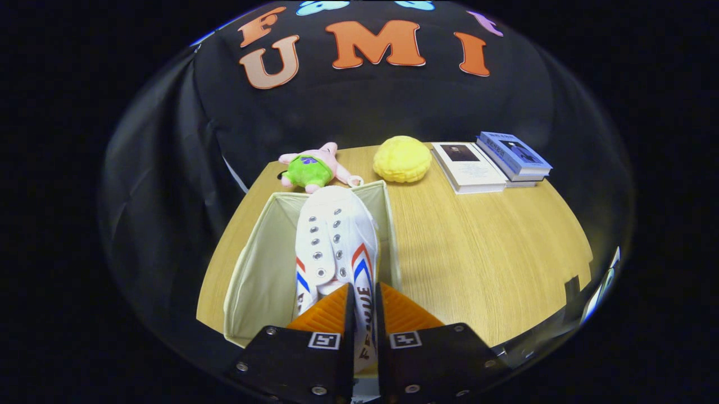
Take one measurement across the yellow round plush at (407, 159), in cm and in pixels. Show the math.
Actual size ≈ 15.2 cm
Edges: (373, 159), (431, 159)
Apparent size = 431 - 373 = 58 px
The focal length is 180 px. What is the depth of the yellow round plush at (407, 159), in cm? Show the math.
Depth = focal length * actual size / apparent size = 180 * 15.2 / 58 = 47.2 cm
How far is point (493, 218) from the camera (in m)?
0.37
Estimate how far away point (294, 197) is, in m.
0.28
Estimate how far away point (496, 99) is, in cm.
49.5
